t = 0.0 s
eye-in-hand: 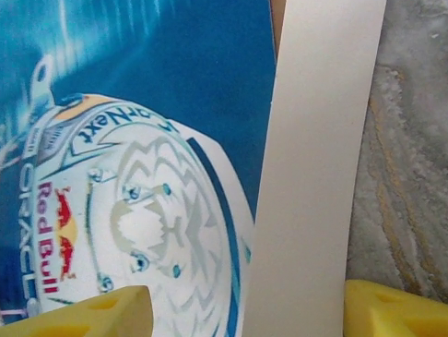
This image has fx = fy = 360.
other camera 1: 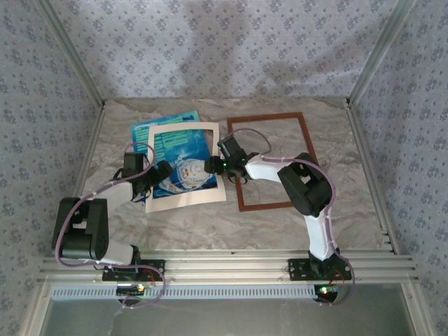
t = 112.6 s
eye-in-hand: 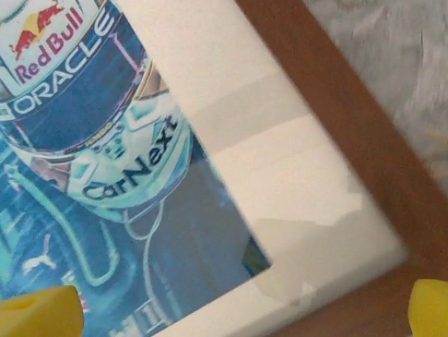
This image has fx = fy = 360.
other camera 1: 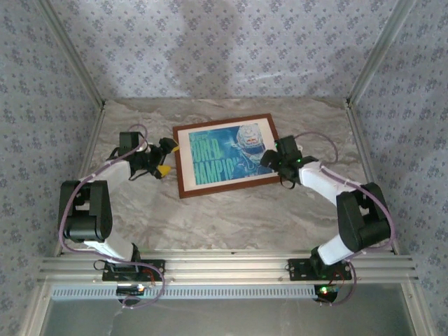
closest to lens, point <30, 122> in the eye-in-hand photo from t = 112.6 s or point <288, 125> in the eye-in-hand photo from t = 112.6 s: Point <288, 125> in the eye-in-hand photo from t = 112.6 s
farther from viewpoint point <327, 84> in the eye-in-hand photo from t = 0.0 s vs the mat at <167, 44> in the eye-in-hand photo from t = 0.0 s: The mat at <167, 44> in the eye-in-hand photo from t = 0.0 s
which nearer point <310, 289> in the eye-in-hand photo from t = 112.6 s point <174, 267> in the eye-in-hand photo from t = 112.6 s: Point <310, 289> in the eye-in-hand photo from t = 112.6 s
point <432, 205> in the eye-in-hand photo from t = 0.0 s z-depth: 0.084 m
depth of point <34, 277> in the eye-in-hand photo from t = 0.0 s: 0.176 m
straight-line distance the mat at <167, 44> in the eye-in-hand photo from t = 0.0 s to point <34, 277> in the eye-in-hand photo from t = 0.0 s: 0.128 m
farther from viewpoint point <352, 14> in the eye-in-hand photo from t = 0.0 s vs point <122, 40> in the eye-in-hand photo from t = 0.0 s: Point <122, 40> in the eye-in-hand photo from t = 0.0 s
